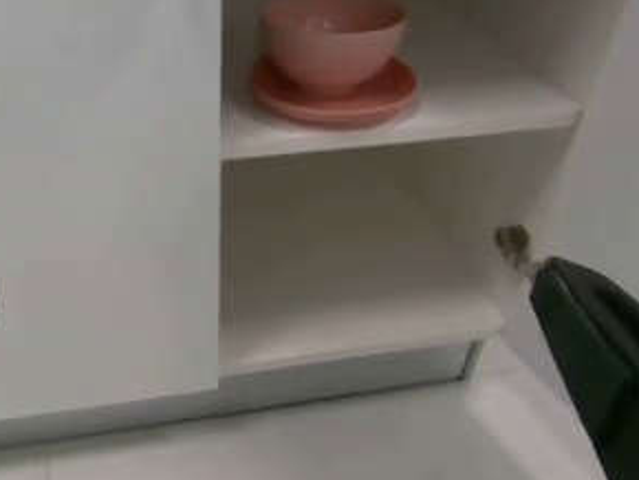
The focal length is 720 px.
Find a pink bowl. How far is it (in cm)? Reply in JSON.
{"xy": [342, 14], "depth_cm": 76.2}
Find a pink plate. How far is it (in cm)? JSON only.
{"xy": [382, 97], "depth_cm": 70.0}
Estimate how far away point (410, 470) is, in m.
0.892
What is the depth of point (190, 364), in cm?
81.6
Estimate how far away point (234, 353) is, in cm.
86.9
